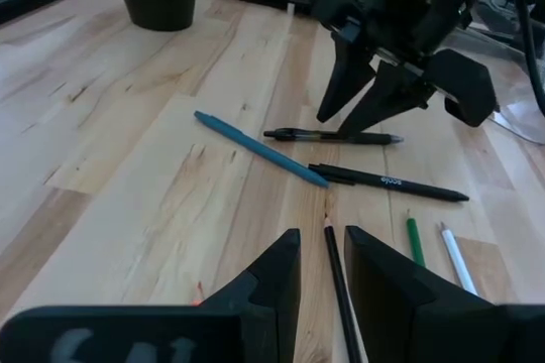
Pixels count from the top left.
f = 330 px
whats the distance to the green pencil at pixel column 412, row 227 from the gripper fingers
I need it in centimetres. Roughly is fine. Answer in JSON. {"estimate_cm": 17}
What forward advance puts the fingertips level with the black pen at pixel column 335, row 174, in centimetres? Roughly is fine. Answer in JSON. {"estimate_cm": 17}
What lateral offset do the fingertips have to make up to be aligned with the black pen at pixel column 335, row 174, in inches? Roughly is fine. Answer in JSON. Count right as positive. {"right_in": 1}
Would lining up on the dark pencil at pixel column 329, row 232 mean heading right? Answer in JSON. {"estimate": true}
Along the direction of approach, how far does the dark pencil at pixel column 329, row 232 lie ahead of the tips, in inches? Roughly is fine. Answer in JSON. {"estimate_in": 5}
